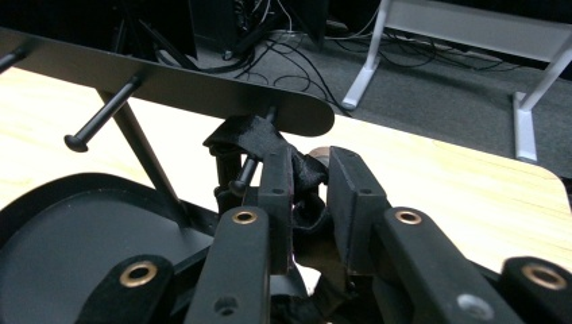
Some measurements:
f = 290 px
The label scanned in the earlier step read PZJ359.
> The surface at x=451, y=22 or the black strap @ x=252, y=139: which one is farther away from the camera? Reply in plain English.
My answer is the surface at x=451, y=22.
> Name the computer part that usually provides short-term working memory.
RAM
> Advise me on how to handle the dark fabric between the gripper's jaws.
Keep a firm grip on it and move it slowly so it doesn't snag on the nearby peg.
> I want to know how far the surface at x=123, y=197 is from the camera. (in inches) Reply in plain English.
It's 12.0 inches away.
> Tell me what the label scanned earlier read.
The label read PZJ359.
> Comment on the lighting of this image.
Bright tabletop, with dark shadowed objects
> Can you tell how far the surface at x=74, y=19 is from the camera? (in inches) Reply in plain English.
43.2 inches from the camera.
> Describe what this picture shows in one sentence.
A black gripper holds a dark strap of fabric beside a black rack with pegs on a light wooden table, with cables and white metal legs on the grey floor behind.
